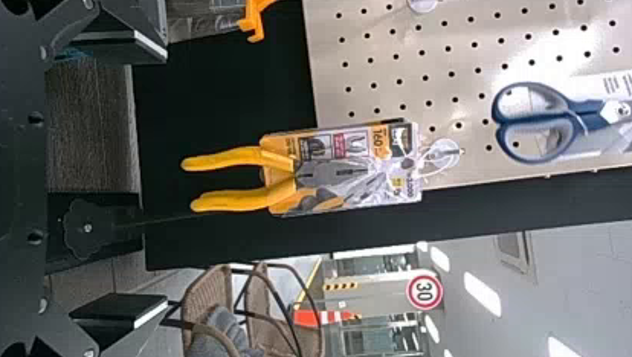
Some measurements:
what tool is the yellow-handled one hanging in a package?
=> Pliers
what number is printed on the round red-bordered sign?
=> 30
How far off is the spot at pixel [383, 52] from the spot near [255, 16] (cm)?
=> 14.9 cm
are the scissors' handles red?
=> No, they're blue.
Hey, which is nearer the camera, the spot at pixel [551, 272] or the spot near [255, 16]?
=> The spot near [255, 16]
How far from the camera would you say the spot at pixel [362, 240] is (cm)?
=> 42.3 cm
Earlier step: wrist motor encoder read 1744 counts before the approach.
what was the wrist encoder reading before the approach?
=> 1744 counts
